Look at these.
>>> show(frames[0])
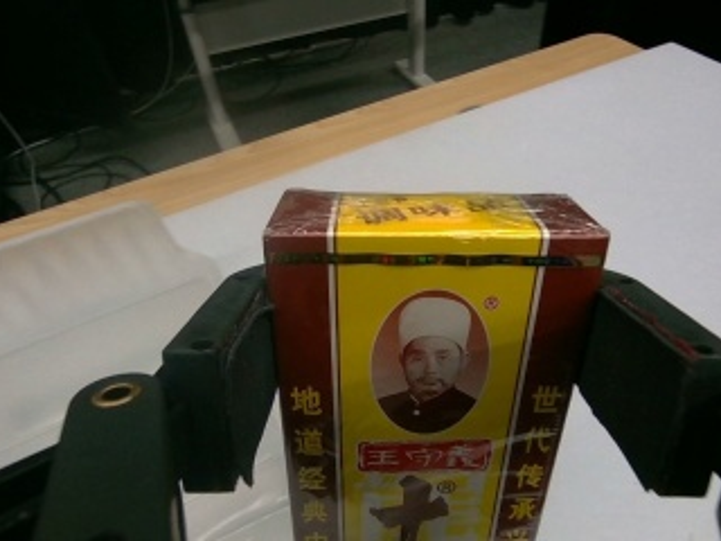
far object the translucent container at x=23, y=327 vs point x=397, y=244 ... translucent container at x=23, y=327
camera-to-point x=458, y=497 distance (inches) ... 4.0
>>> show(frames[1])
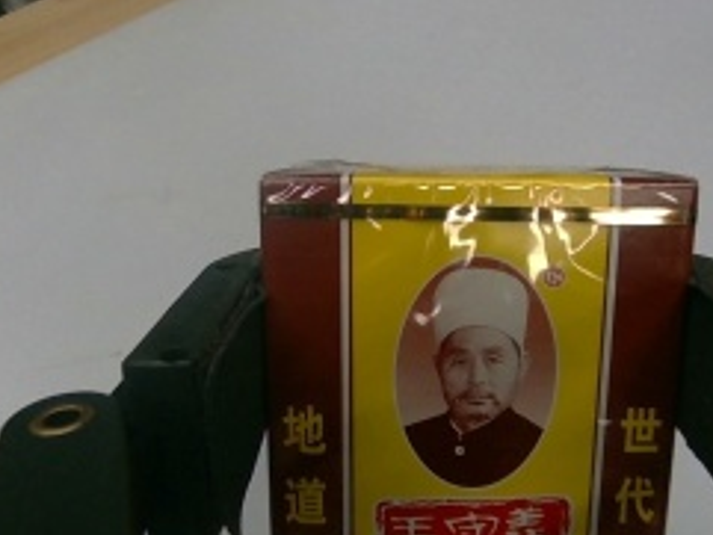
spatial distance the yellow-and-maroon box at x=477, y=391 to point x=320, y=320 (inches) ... 0.9
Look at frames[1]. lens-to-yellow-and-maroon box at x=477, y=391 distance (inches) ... 3.3
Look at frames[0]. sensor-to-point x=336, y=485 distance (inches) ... 3.9
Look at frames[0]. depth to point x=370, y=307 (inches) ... 3.2
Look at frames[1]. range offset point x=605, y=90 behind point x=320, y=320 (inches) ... 7.6
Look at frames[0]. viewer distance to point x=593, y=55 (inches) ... 21.4
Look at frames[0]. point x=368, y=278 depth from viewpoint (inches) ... 3.2
